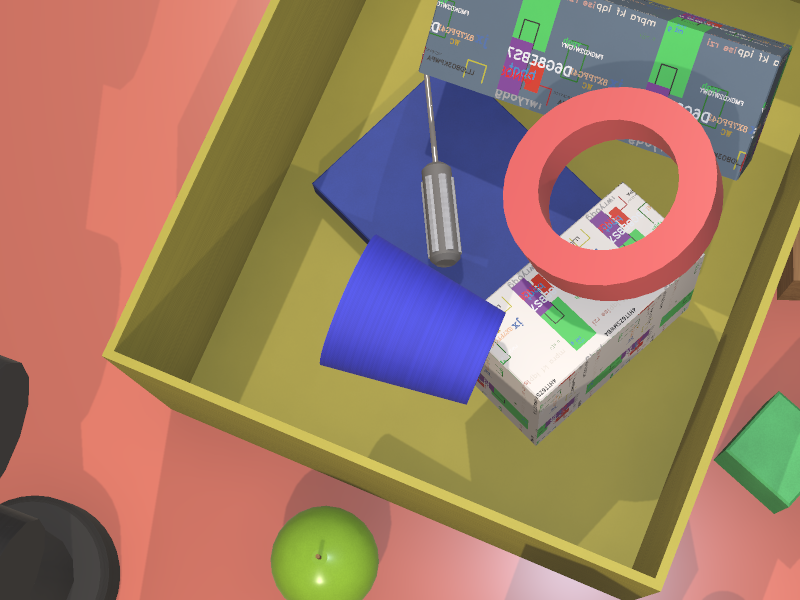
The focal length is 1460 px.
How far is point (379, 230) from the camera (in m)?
0.90
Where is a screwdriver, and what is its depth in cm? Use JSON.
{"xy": [439, 202], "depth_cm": 87.9}
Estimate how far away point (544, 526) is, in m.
0.87
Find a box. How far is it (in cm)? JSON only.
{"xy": [611, 54], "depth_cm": 82.1}
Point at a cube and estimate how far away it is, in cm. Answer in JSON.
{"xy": [767, 454], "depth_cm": 83.2}
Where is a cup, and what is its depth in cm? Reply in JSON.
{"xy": [410, 326], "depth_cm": 73.1}
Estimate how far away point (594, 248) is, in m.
0.81
